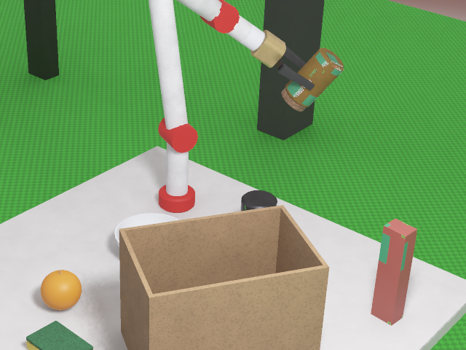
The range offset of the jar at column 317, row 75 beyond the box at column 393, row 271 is 0.38 m.
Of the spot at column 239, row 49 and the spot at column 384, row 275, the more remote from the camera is the spot at column 239, row 49.
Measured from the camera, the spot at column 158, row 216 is 1.93 m away.
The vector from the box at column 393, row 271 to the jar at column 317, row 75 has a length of 0.56 m.
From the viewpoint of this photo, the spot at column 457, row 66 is 5.30 m away.
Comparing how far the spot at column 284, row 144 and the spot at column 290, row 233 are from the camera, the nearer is the spot at column 290, row 233.
